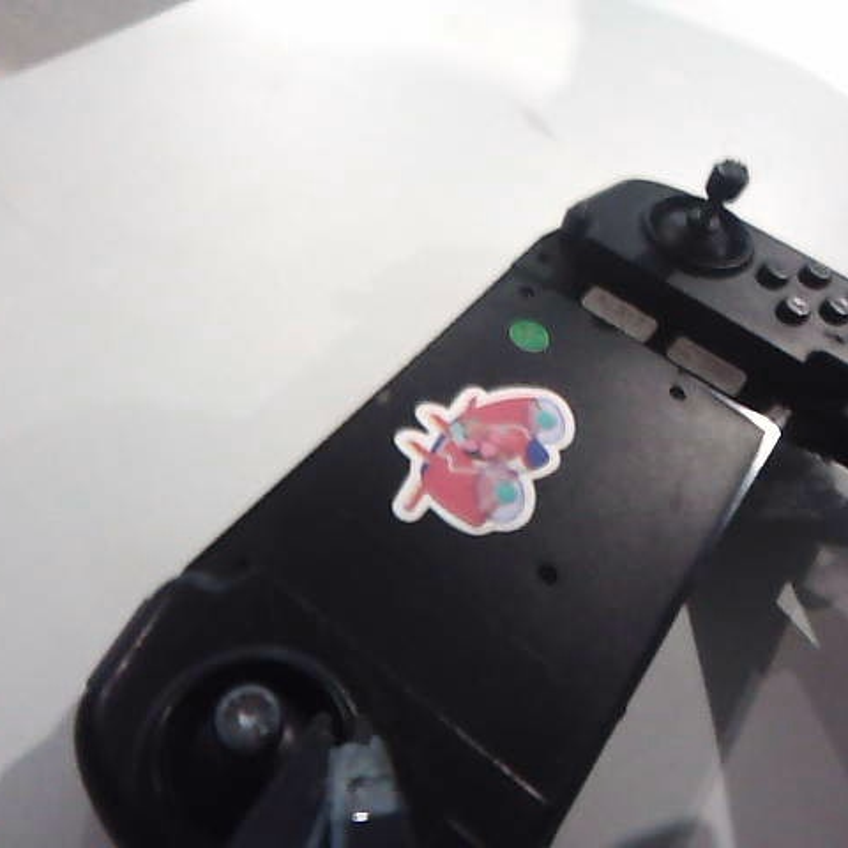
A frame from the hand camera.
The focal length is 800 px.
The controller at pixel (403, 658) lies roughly 5.4 centimeters from the fingertips.
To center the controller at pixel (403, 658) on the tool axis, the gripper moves 0.6 centimeters to the right and 3.0 centimeters down.
